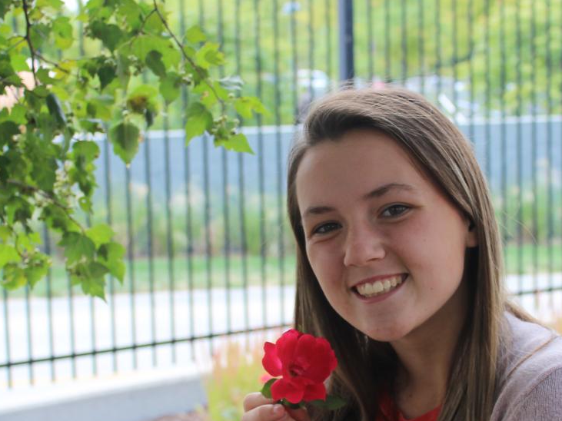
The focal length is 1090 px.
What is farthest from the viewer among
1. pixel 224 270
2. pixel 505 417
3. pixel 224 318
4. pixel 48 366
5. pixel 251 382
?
pixel 224 270

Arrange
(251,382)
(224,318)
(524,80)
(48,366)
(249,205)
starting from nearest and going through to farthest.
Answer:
(251,382)
(48,366)
(224,318)
(249,205)
(524,80)

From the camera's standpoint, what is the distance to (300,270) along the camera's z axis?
162 cm

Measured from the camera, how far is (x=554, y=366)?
130 cm

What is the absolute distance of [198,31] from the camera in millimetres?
1756

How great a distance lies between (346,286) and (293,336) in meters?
0.11

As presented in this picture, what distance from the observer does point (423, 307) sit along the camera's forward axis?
1.39 m

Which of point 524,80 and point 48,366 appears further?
point 524,80

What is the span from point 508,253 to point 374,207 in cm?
1157

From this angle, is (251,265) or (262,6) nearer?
(251,265)

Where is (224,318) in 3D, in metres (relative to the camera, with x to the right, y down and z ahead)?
(-0.47, 0.90, 9.06)

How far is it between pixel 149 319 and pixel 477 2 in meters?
13.8

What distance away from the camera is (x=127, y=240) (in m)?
11.5

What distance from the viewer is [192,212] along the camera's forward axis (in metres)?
12.1

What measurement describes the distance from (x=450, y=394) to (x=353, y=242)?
24 centimetres

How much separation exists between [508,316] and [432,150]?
278 millimetres

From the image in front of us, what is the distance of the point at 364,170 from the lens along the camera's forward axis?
141 centimetres

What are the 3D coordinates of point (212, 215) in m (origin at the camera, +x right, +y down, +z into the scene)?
(-0.76, 0.06, 12.35)

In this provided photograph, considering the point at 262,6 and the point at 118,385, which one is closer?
the point at 118,385

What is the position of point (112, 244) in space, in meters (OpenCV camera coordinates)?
(-0.28, 0.06, 1.85)

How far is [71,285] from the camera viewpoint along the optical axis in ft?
6.56

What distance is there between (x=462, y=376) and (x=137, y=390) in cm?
421

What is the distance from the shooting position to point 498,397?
4.39 ft
